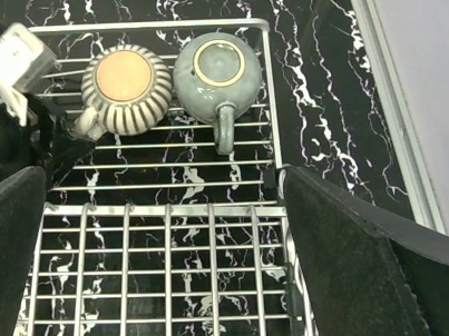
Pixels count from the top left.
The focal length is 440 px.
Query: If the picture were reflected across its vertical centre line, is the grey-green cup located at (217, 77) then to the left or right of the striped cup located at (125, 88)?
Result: left
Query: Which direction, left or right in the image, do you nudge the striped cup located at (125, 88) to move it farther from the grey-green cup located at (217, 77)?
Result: left
